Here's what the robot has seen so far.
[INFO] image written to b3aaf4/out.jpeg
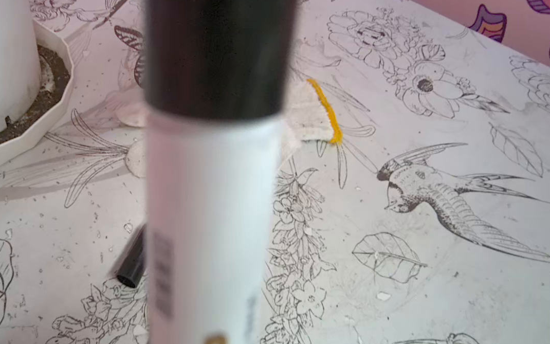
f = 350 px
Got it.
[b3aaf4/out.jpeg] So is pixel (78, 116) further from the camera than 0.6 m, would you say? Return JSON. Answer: {"value": false}
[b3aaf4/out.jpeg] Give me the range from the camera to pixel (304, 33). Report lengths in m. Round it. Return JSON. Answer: {"value_m": 0.40}
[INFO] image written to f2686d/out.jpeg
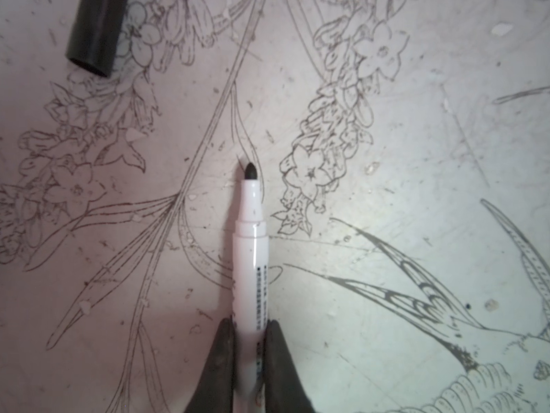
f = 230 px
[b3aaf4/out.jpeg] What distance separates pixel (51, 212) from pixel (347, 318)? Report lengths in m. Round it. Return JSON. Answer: {"value_m": 0.19}
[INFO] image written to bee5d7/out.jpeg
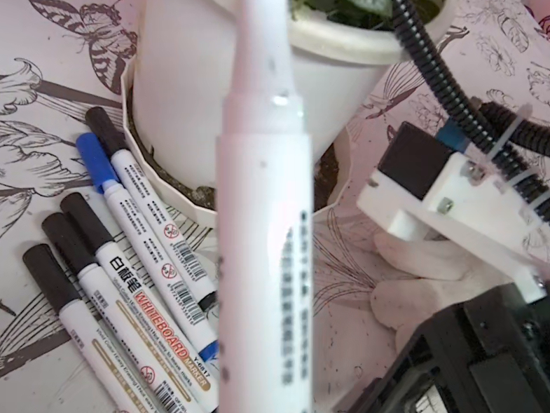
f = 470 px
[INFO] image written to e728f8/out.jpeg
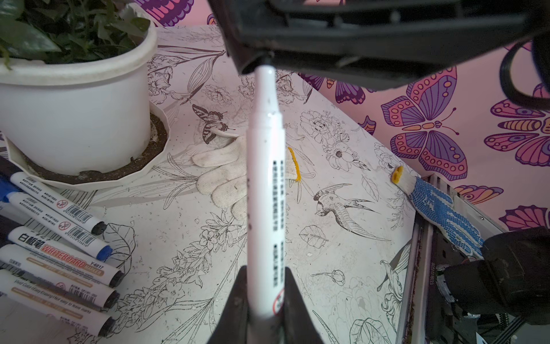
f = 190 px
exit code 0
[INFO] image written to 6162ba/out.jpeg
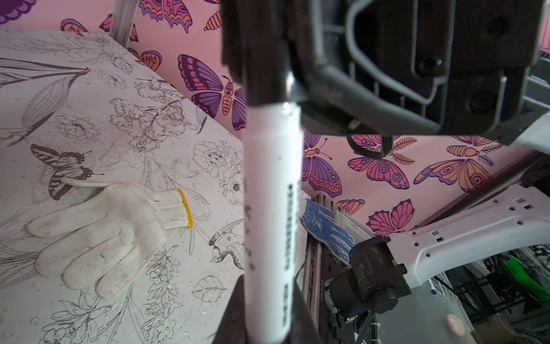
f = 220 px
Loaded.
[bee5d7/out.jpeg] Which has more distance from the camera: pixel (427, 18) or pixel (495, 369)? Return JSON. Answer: {"value": "pixel (427, 18)"}
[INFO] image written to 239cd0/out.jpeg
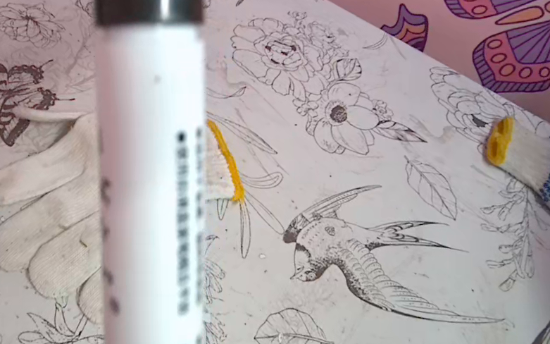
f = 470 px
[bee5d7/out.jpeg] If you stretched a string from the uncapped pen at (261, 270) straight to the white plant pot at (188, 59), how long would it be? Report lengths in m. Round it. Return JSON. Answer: {"value_m": 0.19}
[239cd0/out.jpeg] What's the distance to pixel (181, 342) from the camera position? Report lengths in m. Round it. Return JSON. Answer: {"value_m": 0.06}
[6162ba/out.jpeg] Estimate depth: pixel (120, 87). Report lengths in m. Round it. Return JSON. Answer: {"value_m": 0.46}
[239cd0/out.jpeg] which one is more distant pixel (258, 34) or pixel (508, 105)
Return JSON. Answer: {"value": "pixel (508, 105)"}
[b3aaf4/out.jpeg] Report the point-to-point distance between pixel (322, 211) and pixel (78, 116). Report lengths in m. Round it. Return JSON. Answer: {"value_m": 0.19}
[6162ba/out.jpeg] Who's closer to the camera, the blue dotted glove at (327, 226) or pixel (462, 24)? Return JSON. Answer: {"value": "pixel (462, 24)"}
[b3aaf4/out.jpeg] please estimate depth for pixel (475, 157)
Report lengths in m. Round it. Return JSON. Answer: {"value_m": 0.35}
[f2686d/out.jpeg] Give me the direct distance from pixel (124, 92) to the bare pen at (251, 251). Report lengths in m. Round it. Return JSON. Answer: {"value_m": 0.07}
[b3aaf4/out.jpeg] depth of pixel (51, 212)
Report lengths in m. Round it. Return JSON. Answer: {"value_m": 0.19}
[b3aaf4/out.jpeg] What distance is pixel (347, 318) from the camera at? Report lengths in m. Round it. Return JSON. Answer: {"value_m": 0.22}
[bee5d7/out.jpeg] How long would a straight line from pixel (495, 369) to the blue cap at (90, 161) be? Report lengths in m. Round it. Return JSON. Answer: {"value_m": 0.23}
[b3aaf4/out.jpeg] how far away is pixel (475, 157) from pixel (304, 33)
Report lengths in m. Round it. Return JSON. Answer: {"value_m": 0.20}
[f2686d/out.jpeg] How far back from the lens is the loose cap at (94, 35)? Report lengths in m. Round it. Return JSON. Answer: {"value_m": 0.07}
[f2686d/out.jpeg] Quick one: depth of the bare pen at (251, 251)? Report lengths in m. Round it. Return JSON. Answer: {"value_m": 0.08}
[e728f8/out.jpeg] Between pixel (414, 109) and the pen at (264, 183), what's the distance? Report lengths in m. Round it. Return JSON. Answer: {"value_m": 0.59}
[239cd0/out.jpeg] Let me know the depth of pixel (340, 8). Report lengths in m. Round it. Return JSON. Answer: {"value_m": 0.58}
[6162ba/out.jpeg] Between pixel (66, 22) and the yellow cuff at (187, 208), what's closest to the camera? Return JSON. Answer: {"value": "yellow cuff at (187, 208)"}
